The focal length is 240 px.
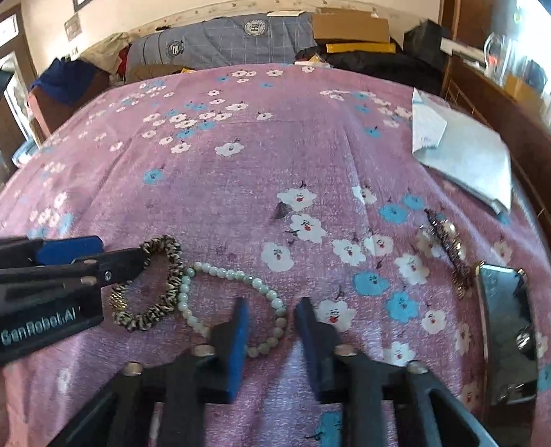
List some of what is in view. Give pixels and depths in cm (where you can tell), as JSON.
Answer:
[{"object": "pink flowered bedspread", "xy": [274, 160], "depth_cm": 20.4}, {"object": "pale bead bracelet", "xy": [231, 275]}, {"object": "shiny black case", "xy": [510, 324]}, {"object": "leopard-print bracelet", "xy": [165, 285]}]

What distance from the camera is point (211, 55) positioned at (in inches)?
46.02

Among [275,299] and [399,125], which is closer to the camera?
[275,299]

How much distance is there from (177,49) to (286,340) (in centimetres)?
175.1

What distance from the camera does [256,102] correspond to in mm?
287

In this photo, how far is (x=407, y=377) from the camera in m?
0.06

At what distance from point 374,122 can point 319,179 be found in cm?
13.2

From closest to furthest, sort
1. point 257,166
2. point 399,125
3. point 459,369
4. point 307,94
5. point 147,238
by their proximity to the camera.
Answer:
point 459,369
point 147,238
point 257,166
point 399,125
point 307,94

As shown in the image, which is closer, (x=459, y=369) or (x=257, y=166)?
(x=459, y=369)

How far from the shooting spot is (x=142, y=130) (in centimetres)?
26.9

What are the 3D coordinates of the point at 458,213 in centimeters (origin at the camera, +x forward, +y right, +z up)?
(16.1, 15.5, 1.2)

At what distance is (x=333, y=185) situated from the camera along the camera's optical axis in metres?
0.18

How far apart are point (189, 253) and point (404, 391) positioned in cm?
14.1

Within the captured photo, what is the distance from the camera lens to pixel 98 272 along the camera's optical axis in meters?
0.09

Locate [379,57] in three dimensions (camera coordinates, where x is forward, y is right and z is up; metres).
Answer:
(0.766, 0.436, 0.710)

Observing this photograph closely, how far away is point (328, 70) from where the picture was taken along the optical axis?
0.35m

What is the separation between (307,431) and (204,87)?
447 mm

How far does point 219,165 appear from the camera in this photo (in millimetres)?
204
